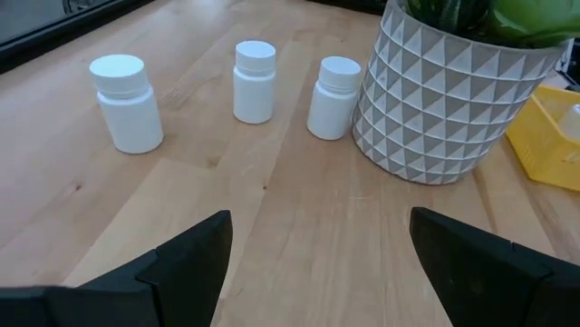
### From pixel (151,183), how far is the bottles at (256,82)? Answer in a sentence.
The estimated distance from the bottles at (256,82) to pixel (151,183) is 12.1 cm.

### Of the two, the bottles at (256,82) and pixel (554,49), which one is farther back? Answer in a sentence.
For the bottles at (256,82) versus pixel (554,49), the deeper object is the bottles at (256,82).

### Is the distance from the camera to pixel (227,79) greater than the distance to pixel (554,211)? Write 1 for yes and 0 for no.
1

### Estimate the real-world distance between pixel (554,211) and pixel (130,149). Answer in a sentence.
A string stretched from pixel (554,211) to pixel (130,149) would measure 37.6 cm.

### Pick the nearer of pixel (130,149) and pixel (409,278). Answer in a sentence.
When pixel (130,149) and pixel (409,278) are compared by distance to the camera, the closer is pixel (409,278).

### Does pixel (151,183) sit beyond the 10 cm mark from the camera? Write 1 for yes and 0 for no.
1

